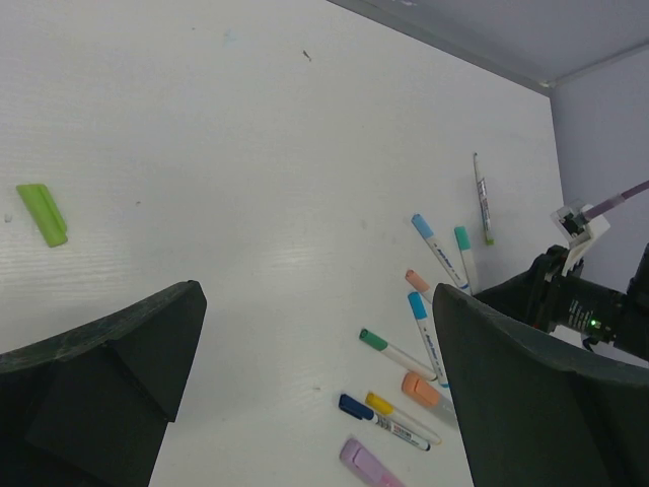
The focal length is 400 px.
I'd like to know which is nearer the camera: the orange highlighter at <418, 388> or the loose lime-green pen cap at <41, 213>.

loose lime-green pen cap

